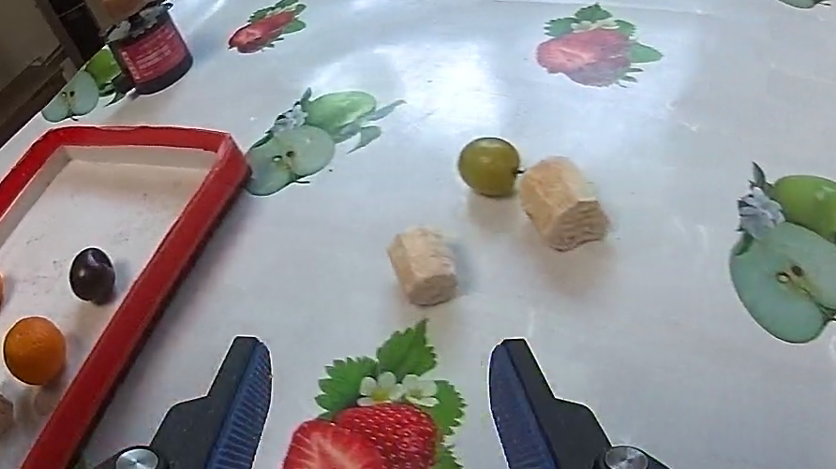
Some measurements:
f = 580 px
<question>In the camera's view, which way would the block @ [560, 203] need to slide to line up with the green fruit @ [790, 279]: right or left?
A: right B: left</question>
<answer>A</answer>
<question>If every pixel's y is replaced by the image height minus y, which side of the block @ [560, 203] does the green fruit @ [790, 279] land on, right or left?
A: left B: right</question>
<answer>B</answer>
